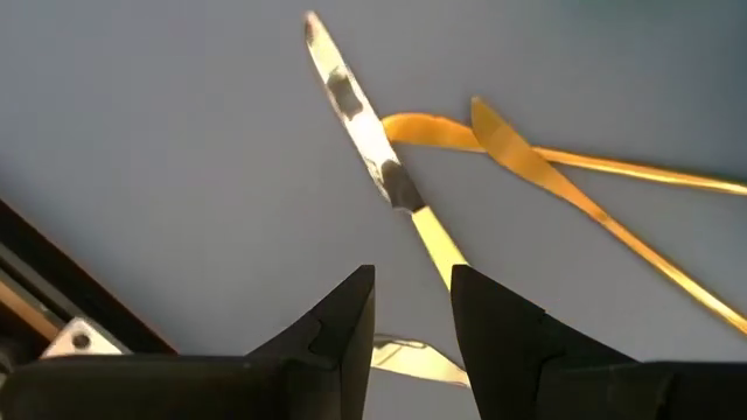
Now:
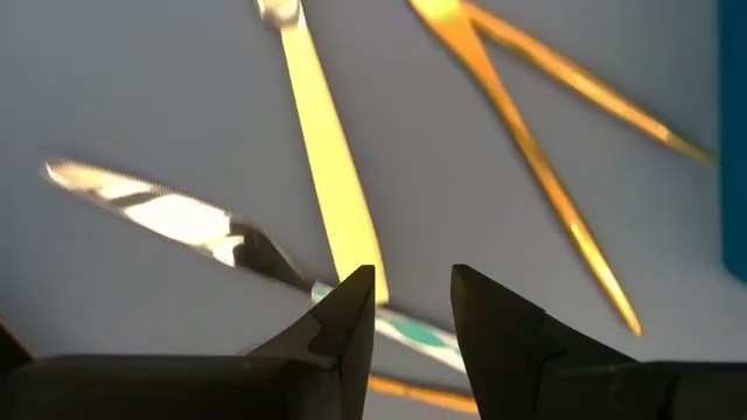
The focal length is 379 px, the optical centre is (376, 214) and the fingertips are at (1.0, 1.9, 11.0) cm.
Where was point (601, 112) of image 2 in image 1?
[695, 192]
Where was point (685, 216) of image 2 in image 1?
out of view
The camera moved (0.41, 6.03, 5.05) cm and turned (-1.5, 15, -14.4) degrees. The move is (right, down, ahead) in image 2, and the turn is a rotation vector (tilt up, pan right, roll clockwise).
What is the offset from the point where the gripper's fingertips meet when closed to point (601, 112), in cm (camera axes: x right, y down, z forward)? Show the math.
Same point in image 1: (695, 192)
Lens distortion: small
With the camera's turn undone = (695, 192) rotated by (1.5, -15, 14.4) degrees = (552, 243)
Shift in y = 243 − 112 = 131 px
Pixels from centre = 243 − 214 = 29 px
Depth = (focal length × move down − pixels from centre × move ahead) ÷ shift = (379 × 6.03 − 29 × 5.05) ÷ 131 = (2285.37 − 146.45) ÷ 131 = 2138.92 ÷ 131 = 16.3 cm
Right of the camera = (x − centre x) × depth ÷ focal length = (601 − 376) × 16.3 ÷ 379 = 9.7 cm
Down from the camera = (y − centre y) × depth ÷ focal length = (112 − 214) × 16.3 ÷ 379 = -4.4 cm
Offset = (right, down, depth) − fingertips = (9.7, -4.4, 16.3) − (1.0, 1.9, 11.0) = (8.7, -6.3, 5.3) cm
Between the fingers? no
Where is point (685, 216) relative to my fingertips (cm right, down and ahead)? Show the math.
Same point in image 1: out of view, so can't triangulate
Depth by eye ≈ 18.2 cm
Right of the camera ≈ 15.0 cm
Down from the camera ≈ 0.1 cm
Offset = (right, down, depth) − fingertips = (15.0, 0.1, 18.2) − (1.0, 1.9, 11.0) = (14.0, -1.8, 7.2) cm
Between the fingers? no
